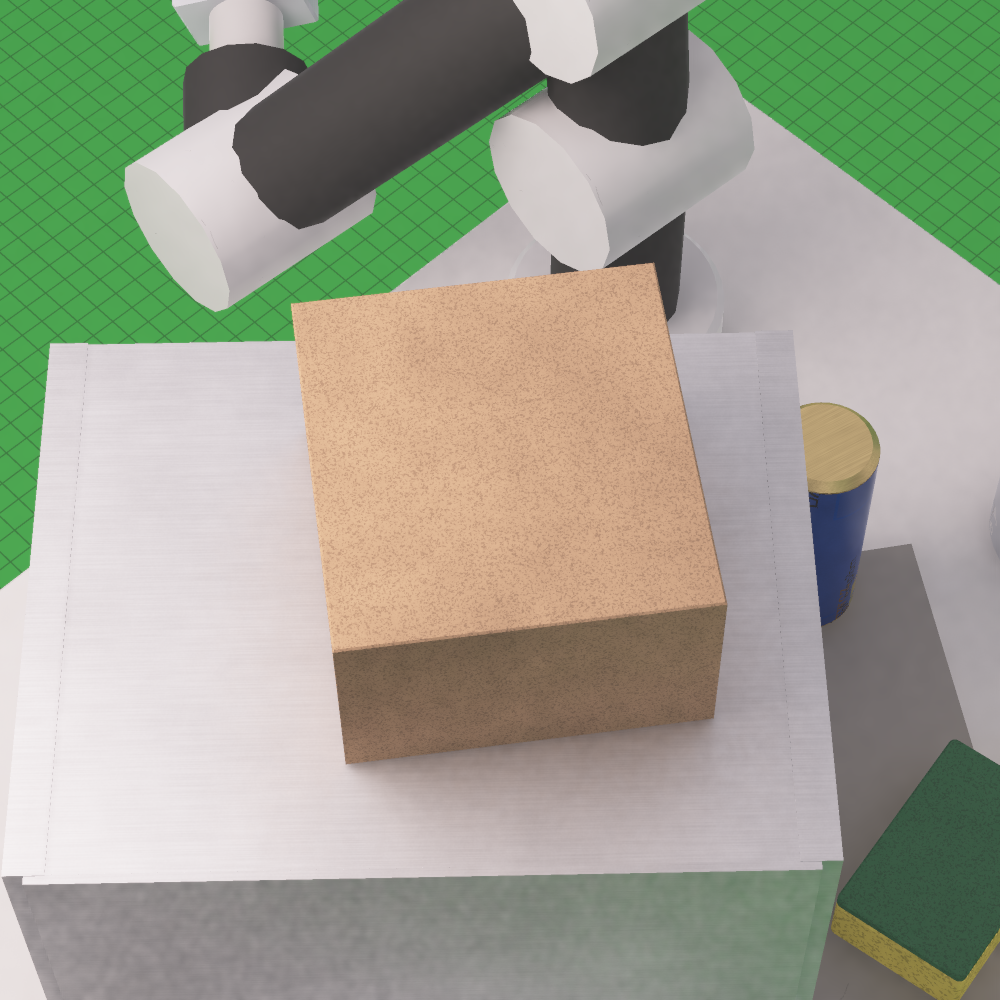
**How much distance lies between the surface at 367,718 and the box at 508,513, point to point (feet)?**
0.3

**Based on this photo, what's the distance between the surface at 964,977 and the surface at 275,63 (feet)?**
1.9

**how far away is the box at 508,513 from the camera in this shot
Use feet.**
3.4

**the depth at the surface at 883,929 (feet)?**
4.2

**What's nearer the camera in this picture, the surface at 24,641 or the surface at 839,706?**
surface at 24,641

**Distance of the surface at 538,221 from camera < 9.7 feet? Write 1 for yes and 0 for no.**
1

